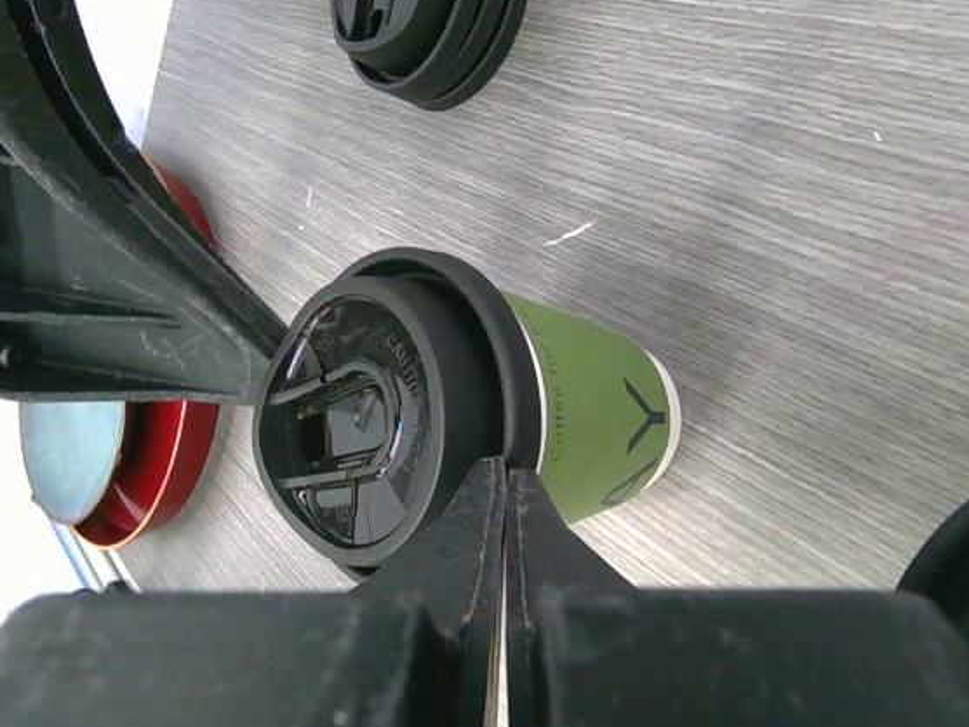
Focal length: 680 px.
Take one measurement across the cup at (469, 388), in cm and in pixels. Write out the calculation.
Real span ≈ 12.1 cm
Opposite edges: (255, 440), (638, 347)
Span in the image = √((638 − 255)² + (440 − 347)²) = 394 px
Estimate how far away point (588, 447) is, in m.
0.178
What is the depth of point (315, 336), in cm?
17.4
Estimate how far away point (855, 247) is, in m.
0.206
